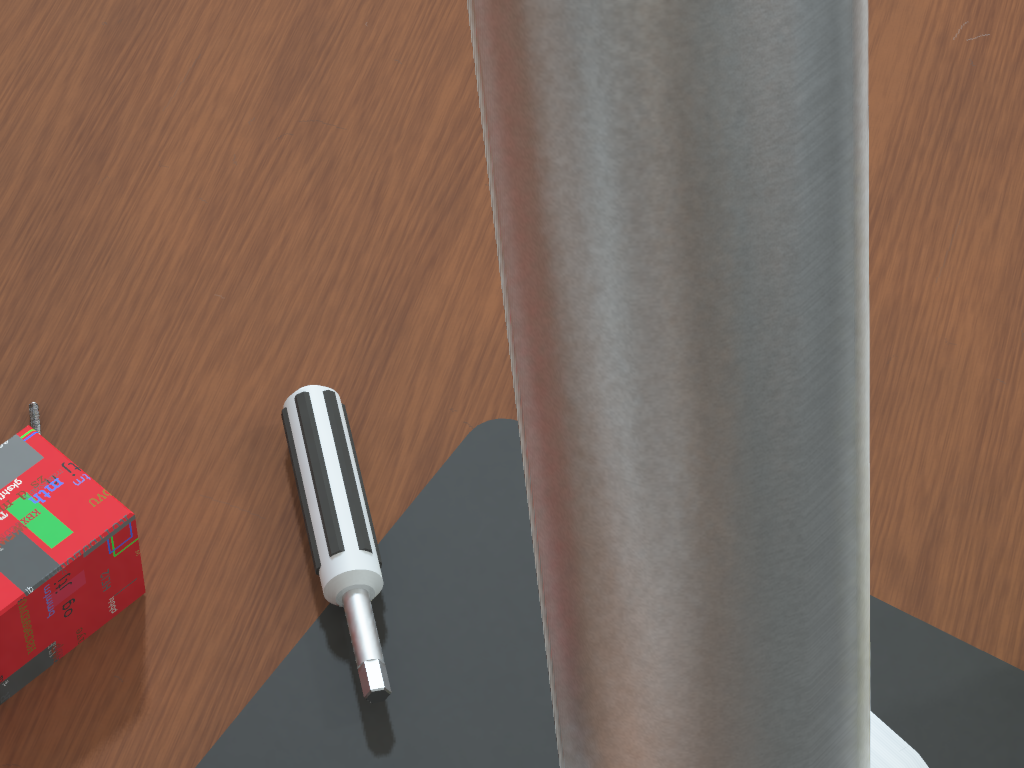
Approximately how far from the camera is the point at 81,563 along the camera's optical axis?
30.56 inches

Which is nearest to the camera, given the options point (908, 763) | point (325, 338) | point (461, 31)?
point (908, 763)

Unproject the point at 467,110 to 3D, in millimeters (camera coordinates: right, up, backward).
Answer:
(-15, 91, -941)

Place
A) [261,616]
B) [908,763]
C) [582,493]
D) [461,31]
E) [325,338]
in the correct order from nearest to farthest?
[582,493], [908,763], [261,616], [325,338], [461,31]

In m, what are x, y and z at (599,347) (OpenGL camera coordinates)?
(0.014, 0.006, -0.466)

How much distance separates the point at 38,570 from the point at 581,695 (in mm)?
271

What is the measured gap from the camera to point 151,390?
2.824ft

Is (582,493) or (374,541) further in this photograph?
(374,541)

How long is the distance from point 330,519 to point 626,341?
14.00 inches

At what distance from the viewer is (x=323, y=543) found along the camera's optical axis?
80.5cm

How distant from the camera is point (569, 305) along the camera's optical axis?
1.518ft

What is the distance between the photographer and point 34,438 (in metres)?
0.798

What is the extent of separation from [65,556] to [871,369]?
0.850ft

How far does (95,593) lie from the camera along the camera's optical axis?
2.595ft

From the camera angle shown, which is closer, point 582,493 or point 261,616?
point 582,493

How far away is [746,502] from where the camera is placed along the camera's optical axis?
1.598ft

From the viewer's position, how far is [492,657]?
2.625 feet

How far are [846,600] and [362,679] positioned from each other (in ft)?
0.925

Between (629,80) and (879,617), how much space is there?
413 mm

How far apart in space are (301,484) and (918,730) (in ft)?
0.626

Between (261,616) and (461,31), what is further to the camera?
(461,31)

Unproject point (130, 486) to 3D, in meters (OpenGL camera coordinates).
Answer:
(-0.113, -0.030, -0.837)

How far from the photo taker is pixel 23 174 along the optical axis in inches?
36.13
